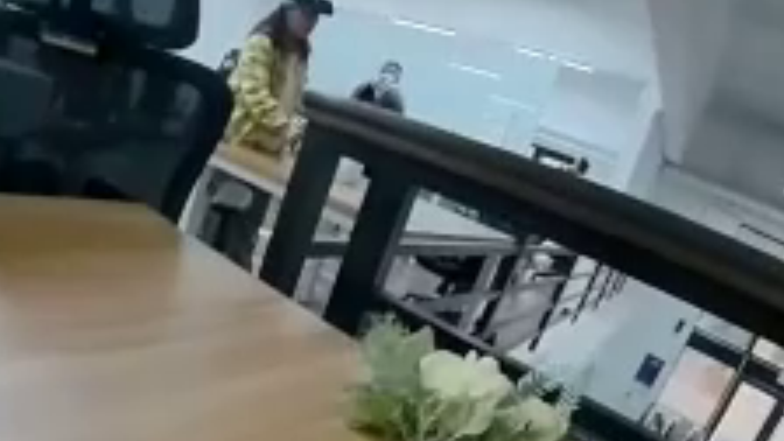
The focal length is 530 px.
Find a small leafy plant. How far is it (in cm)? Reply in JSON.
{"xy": [449, 414], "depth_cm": 40.2}
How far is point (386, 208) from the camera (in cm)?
72.1
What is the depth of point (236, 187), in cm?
127.1
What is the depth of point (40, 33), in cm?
70.9
